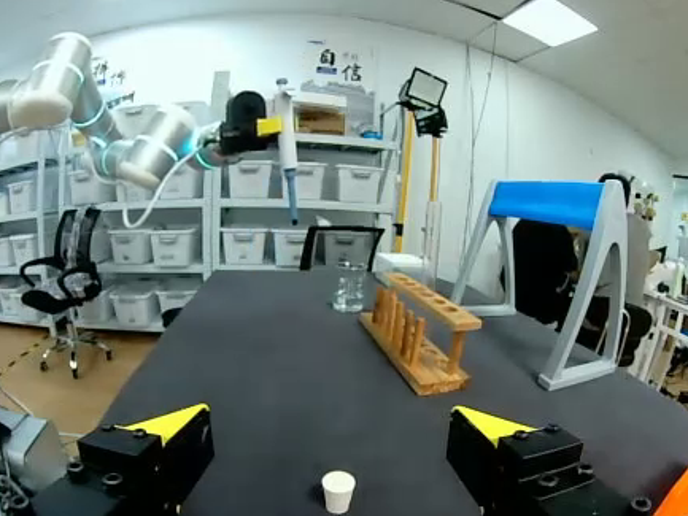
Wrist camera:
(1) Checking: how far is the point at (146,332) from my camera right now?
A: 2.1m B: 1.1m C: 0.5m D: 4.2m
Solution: A
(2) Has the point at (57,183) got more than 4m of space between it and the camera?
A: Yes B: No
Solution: B
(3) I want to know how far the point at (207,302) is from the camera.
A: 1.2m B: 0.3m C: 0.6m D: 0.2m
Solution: C
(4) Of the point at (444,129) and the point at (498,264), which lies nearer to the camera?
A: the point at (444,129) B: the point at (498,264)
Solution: A
